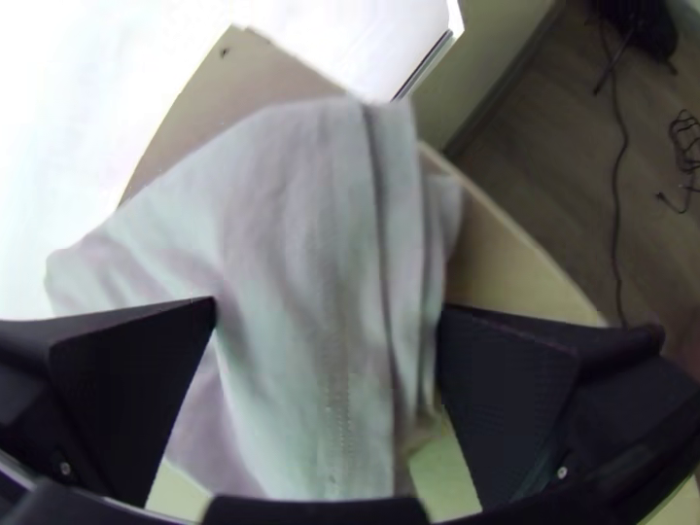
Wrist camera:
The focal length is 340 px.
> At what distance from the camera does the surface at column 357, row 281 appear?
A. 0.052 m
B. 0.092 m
B.
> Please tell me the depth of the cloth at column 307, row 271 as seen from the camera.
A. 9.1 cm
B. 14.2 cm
A.
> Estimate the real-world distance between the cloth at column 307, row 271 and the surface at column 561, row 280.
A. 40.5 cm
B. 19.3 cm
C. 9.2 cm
C.
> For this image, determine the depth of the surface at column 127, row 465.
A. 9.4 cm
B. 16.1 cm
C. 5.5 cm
C.
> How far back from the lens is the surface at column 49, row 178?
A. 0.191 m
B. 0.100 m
A.
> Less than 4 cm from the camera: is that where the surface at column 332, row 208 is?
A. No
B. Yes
A.
